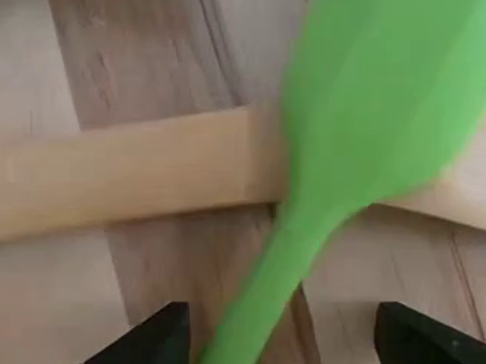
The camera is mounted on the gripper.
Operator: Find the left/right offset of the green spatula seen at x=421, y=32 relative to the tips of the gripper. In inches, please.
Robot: 0.8 in right to line up with the green spatula seen at x=421, y=32.
